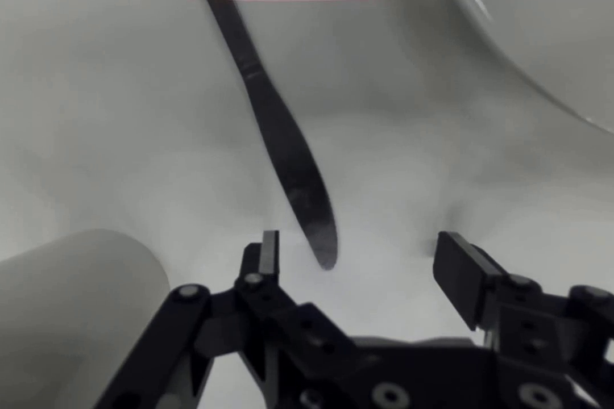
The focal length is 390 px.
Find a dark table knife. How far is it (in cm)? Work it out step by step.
Location: (287, 142)
Edge pixels: (262, 137), (295, 122)
Size in pixels = √((295 − 262)² + (137 − 122)²) = 36 px
True size ≈ 1.5 cm
Depth = focal length × true size ÷ size in pixels = 390 × 1.5 ÷ 36 = 16.2 cm
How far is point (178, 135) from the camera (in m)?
0.17
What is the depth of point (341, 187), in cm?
16.5
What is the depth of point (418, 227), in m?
0.17
